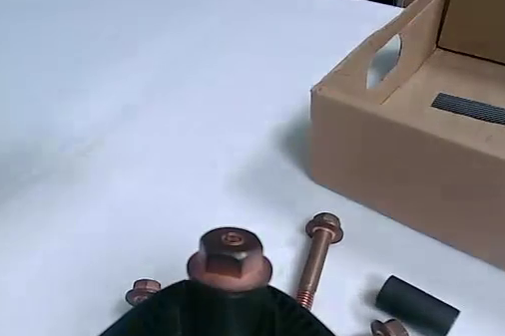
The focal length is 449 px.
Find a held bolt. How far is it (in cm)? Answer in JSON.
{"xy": [228, 257], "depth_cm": 11.0}
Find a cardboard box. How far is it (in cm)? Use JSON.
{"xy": [392, 163], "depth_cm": 22.7}
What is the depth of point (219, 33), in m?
0.412
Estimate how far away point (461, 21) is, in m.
0.331
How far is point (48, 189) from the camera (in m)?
0.300
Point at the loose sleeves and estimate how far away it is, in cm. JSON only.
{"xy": [417, 307], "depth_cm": 20.5}
